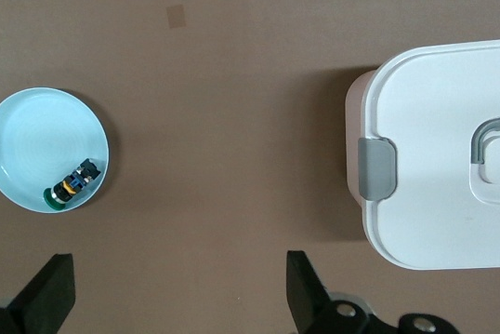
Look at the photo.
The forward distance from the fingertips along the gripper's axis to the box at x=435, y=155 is 0.196 m.
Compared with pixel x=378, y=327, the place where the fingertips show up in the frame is higher.
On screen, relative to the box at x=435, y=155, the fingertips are lower.
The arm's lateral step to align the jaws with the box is 0.240 m right.
